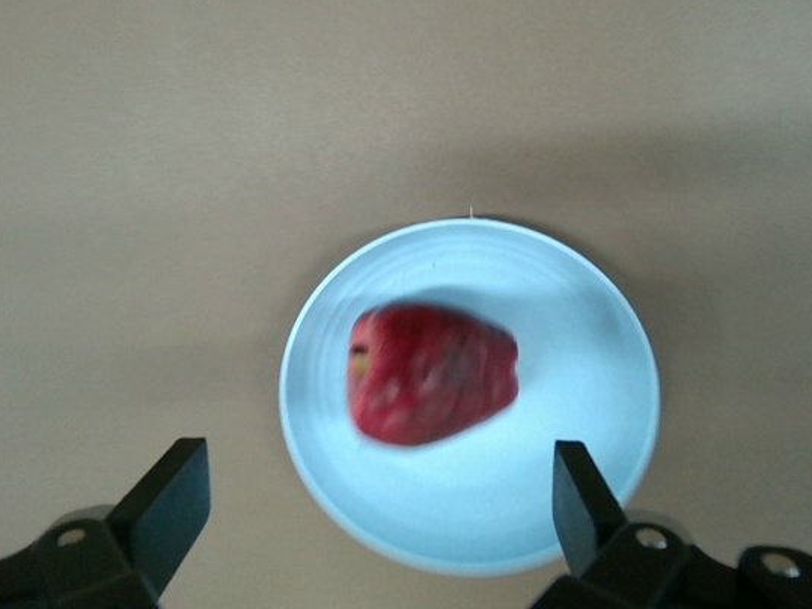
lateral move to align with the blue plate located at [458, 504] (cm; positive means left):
-3.4
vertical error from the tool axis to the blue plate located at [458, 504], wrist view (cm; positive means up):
-9.5
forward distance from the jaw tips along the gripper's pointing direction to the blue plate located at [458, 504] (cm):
16.0
